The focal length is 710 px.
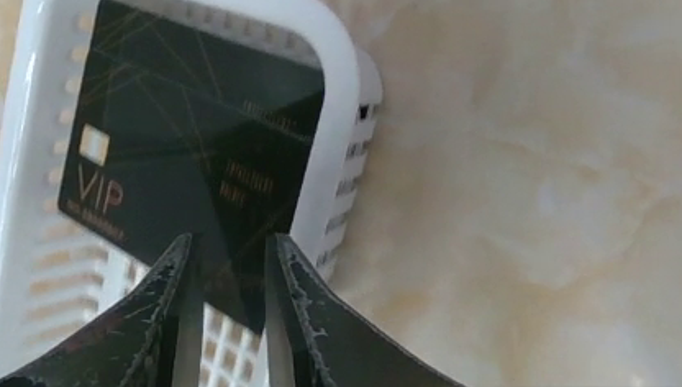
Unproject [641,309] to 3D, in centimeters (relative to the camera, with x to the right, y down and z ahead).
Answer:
(6.5, 2.5, 16.6)

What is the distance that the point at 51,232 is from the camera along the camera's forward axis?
0.700ft

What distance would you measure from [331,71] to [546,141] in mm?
55

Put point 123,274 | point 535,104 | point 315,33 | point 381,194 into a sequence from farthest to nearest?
1. point 123,274
2. point 381,194
3. point 535,104
4. point 315,33

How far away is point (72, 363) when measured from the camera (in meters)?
0.079

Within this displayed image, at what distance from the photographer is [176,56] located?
0.603 ft

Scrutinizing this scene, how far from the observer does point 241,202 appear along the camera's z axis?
18.1 centimetres

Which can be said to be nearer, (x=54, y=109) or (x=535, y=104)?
(x=535, y=104)

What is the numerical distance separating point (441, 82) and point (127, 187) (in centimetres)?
9.2

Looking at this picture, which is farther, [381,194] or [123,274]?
[123,274]

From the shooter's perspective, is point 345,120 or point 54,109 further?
point 54,109

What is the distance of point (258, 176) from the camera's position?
178 millimetres

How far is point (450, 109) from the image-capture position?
17.9cm

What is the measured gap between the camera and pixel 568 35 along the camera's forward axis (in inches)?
6.48

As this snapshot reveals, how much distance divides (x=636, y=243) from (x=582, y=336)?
0.025 meters

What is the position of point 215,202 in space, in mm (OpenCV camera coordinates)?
(-33, 2, 185)

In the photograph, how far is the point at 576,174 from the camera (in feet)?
0.551

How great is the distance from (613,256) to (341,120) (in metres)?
0.069

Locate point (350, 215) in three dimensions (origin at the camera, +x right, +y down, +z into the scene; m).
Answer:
(0.002, 0.006, 0.194)

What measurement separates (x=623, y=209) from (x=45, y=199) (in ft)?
0.516

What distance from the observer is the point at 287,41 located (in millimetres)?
170

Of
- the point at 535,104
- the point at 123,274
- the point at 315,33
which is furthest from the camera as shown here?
the point at 123,274
